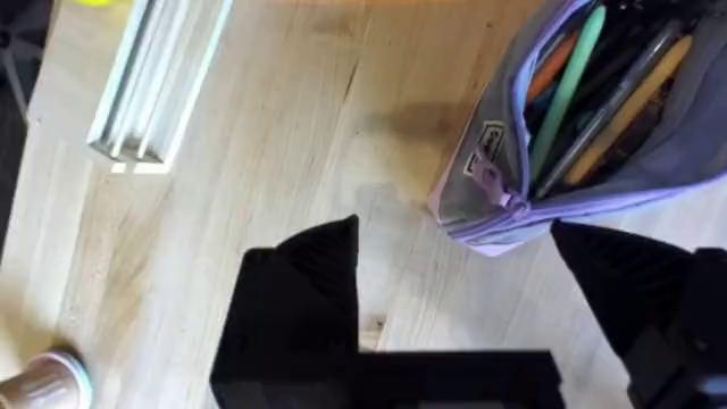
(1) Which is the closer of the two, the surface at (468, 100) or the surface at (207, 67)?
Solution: surface at (468, 100)
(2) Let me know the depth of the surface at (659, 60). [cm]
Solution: 25.9
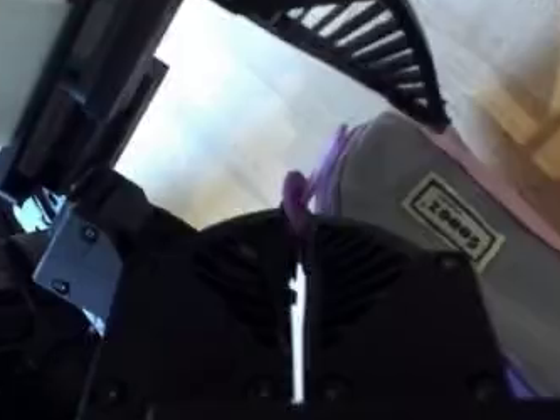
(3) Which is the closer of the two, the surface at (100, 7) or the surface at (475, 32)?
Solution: surface at (100, 7)
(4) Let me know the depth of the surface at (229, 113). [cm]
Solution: 40.7
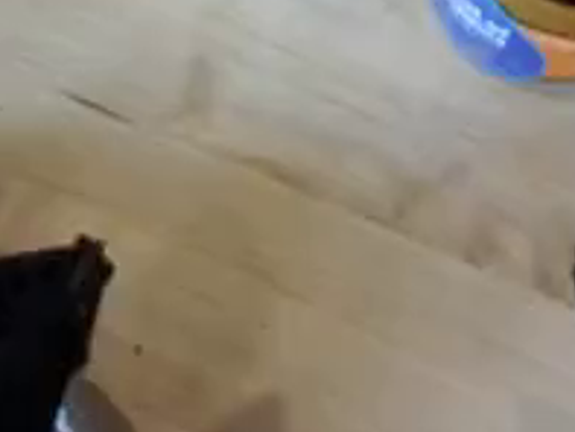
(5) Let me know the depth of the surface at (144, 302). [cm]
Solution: 46.8
